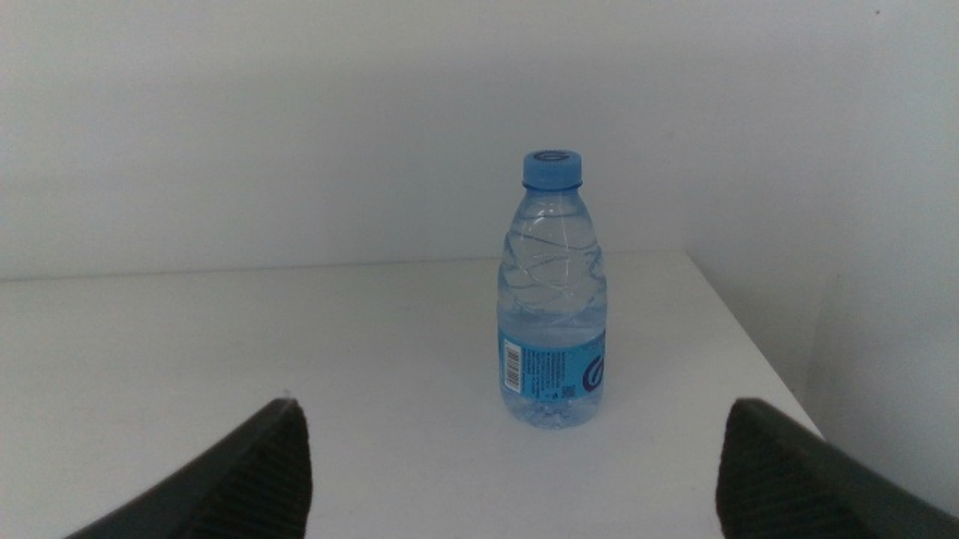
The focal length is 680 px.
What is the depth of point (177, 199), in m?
0.622
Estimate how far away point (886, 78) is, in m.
0.554
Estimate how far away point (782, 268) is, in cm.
66.9
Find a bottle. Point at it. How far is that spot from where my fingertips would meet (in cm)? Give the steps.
Where the fingertips would meet: at (516, 449), depth ≈ 11.9 cm
Bottle: at (550, 307), depth ≈ 39.0 cm
Ahead = object depth − fingertip depth = 39.0 − 11.9 = 27.1 cm
Right of the fingertips ≈ 3.5 cm
Down from the fingertips ≈ -0.9 cm
Distance = √(ahead² + right² + down²) = √(27.1² + 3.5² + (-0.9)²) = 27.3 cm
